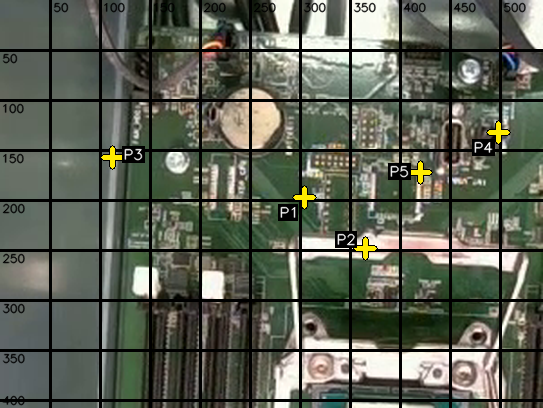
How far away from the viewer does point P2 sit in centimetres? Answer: 23.1 cm
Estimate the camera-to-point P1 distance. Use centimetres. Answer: 23.9 cm
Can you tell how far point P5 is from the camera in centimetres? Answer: 23.5 cm
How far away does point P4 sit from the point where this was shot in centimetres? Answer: 22.6 cm
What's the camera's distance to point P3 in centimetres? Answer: 24.2 cm
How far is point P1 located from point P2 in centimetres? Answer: 2.6 cm
